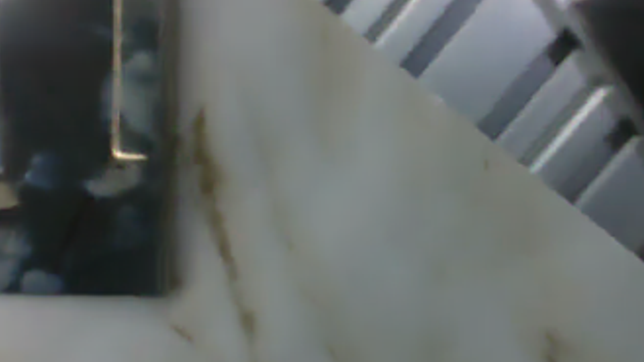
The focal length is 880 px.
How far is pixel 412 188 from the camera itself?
35.0cm

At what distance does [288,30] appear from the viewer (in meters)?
0.350

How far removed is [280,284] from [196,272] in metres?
0.034

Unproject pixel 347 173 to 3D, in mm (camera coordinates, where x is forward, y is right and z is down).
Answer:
(351, 10, -3)

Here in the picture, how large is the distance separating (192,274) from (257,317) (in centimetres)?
3.1

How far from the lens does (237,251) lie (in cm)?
35.5

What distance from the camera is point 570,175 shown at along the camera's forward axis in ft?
1.144

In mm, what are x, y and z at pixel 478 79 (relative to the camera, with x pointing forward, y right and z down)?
(349, 62, -40)

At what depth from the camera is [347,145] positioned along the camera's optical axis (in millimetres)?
351

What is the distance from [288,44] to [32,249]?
0.131m

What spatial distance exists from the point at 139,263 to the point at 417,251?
0.110 m

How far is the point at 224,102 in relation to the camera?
0.353 metres

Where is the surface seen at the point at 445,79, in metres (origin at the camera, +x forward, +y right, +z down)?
(0.349, 0.049, -0.040)

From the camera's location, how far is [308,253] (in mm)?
353

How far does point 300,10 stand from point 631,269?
16.5cm

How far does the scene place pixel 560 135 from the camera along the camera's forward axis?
34.8 cm

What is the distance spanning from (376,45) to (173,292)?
128 mm

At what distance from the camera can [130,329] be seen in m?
0.358
